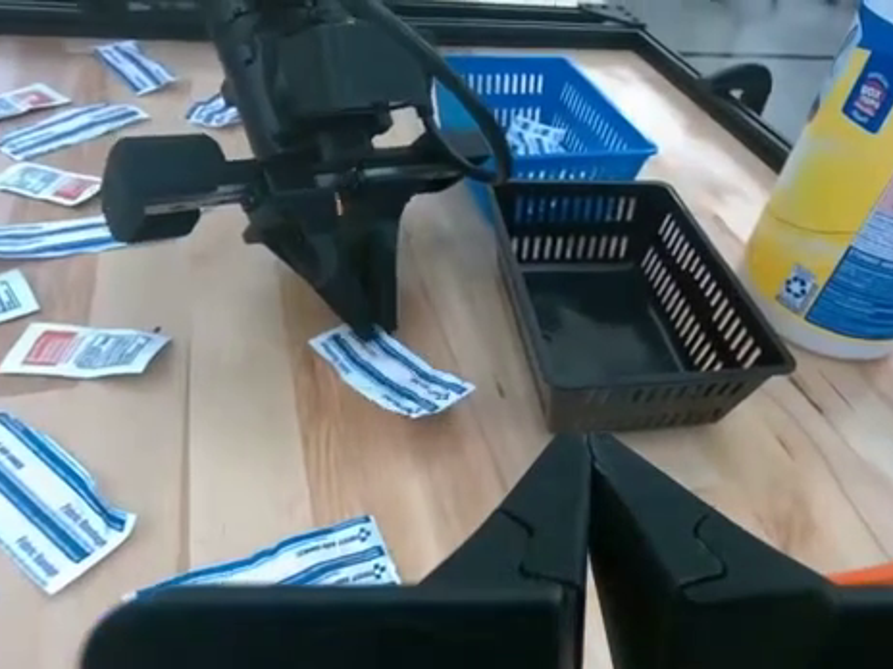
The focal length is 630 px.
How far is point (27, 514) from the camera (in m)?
0.223
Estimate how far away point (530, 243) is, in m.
0.361
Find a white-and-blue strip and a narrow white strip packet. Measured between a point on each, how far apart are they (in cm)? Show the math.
White-and-blue strip: at (83, 123), depth: about 41.3 cm
Narrow white strip packet: at (18, 483), depth: about 23.1 cm
Offset across the image: about 22.6 cm
Depth offset = 41.3 - 23.1 = 18.2 cm
Straight-line distance = sqrt(offset across the image^2 + depth offset^2) = sqrt(22.6^2 + 18.2^2) = 29.0 cm
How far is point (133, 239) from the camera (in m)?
0.280
